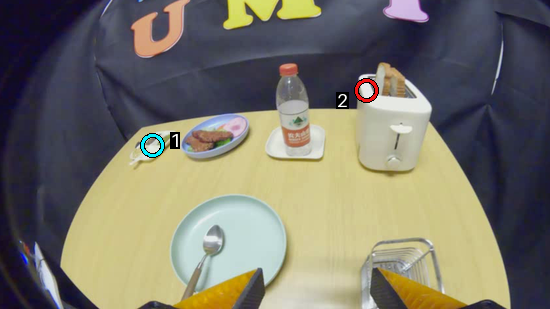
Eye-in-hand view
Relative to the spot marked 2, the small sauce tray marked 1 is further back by 284 millimetres.
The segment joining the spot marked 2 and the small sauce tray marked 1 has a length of 672 millimetres.
